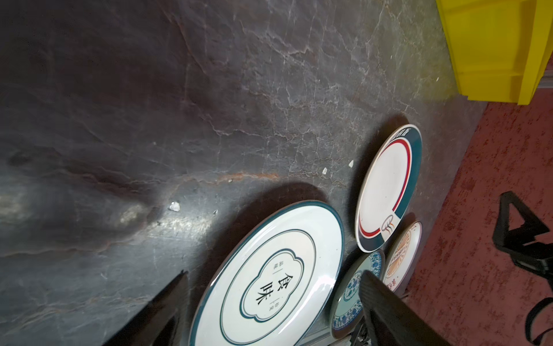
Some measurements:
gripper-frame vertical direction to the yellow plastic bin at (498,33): Up.
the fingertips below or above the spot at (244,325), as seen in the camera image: Above.
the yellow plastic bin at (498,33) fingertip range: 394 mm.
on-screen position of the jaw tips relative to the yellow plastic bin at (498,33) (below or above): Below.
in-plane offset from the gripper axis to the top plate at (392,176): Right: 184 mm, down: 54 mm.
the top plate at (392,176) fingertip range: 281 mm.
